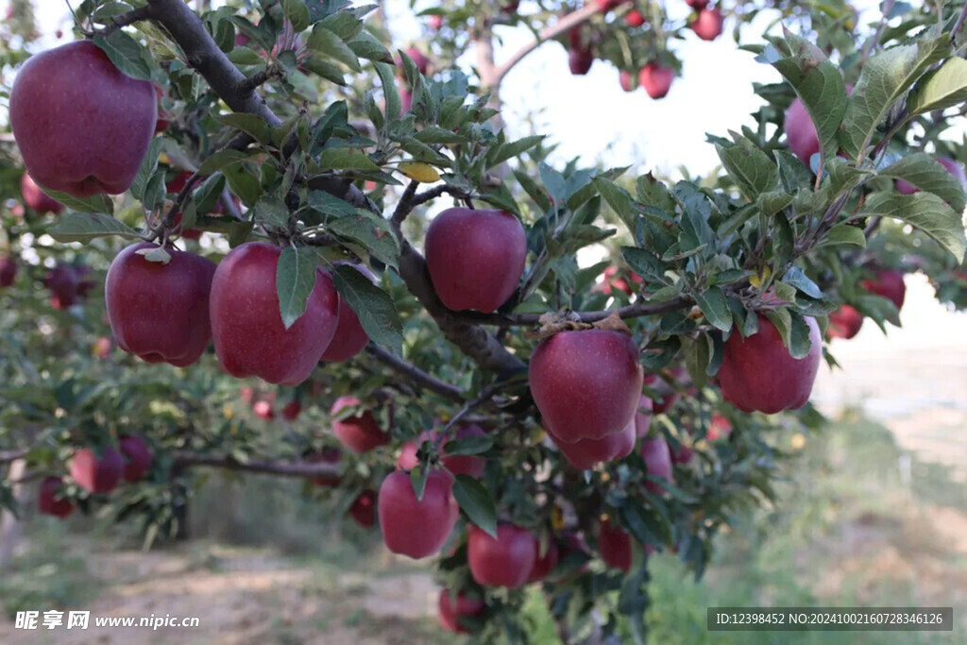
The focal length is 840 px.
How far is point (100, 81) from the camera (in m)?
0.455
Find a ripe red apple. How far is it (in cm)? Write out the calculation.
Pixel: (81, 120)
Edge pixels: (39, 54), (126, 190)
Span in the image = √((126 - 39)² + (190 - 54)²) = 161 px
Physical span ≈ 8.6 cm
Distance from the camera = focal length · physical span / span in the image = 840 · 8.6 / 161 = 44.9 cm
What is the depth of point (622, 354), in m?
0.539
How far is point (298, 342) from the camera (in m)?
0.478
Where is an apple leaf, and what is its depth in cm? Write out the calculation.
Pixel: (370, 308)
Edge pixels: (338, 266), (402, 352)
Span in the image = √((402 - 338)² + (352 - 266)²) = 107 px
Physical span ≈ 6.3 cm
Distance from the camera = focal length · physical span / span in the image = 840 · 6.3 / 107 = 49.5 cm
